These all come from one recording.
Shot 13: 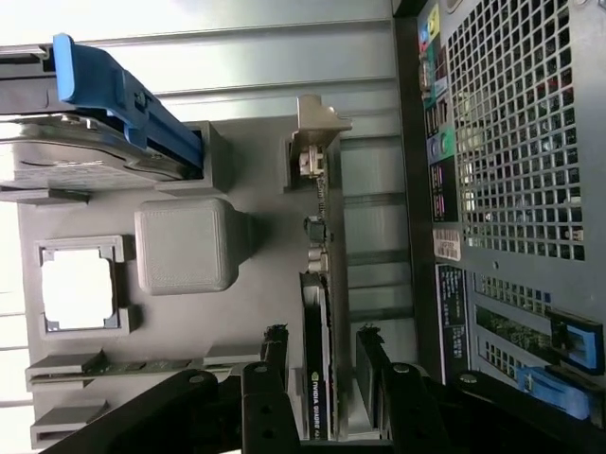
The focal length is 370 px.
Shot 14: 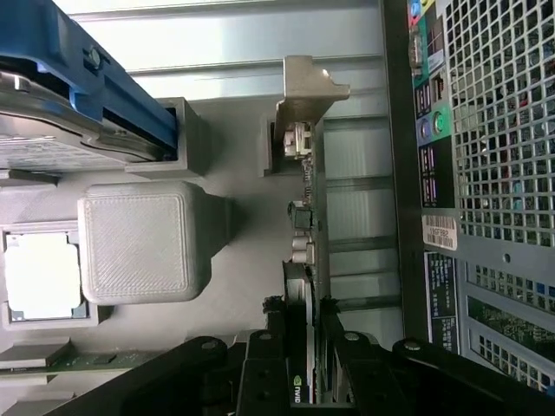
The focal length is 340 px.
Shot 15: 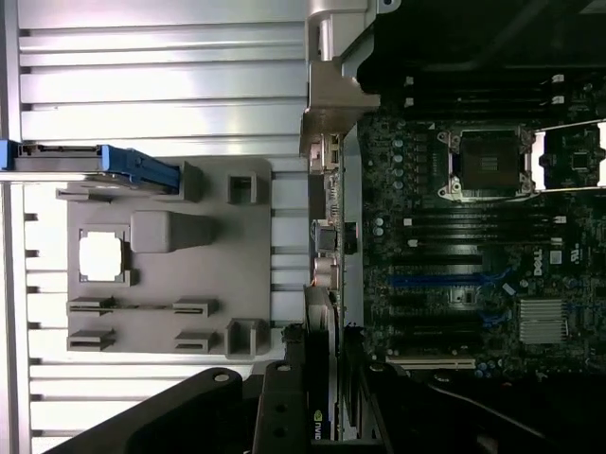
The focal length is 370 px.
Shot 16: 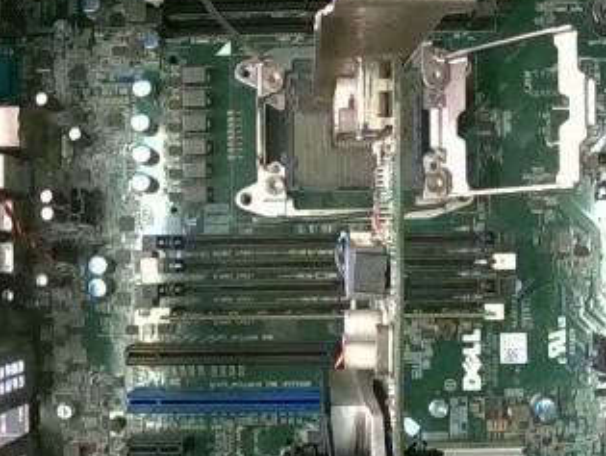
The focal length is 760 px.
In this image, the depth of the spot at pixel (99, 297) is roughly 330 mm.
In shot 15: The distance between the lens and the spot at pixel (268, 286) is 394 mm.
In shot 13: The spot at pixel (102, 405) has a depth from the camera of 248 mm.
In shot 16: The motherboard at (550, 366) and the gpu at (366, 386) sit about 198 mm from each other.
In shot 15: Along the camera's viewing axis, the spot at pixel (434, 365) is 365 mm out.
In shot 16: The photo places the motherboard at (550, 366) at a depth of 324 mm.
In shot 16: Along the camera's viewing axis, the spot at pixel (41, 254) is 336 mm out.
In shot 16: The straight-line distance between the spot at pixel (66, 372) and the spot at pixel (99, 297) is 39 mm.
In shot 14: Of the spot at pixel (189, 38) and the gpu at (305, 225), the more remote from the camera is the spot at pixel (189, 38).
